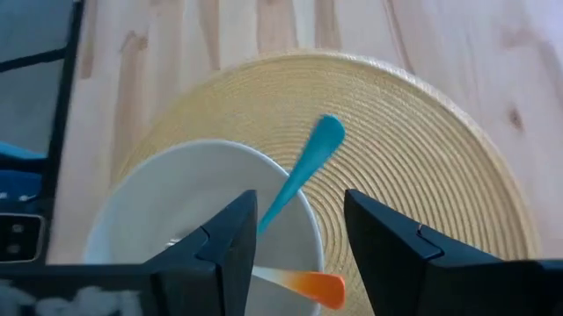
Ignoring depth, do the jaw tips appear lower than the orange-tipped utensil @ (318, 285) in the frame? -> No.
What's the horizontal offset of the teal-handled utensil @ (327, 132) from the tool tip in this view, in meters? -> 0.017 meters right.
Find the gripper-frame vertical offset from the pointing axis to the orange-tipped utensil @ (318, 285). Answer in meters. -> 0.071 meters down.
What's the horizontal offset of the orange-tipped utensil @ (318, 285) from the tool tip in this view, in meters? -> 0.011 meters right.
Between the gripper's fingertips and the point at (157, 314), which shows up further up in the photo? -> The gripper's fingertips.
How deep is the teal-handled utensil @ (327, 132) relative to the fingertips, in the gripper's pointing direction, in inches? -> ~2.7 inches.
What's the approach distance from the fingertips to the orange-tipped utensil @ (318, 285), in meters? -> ~0.031 meters.
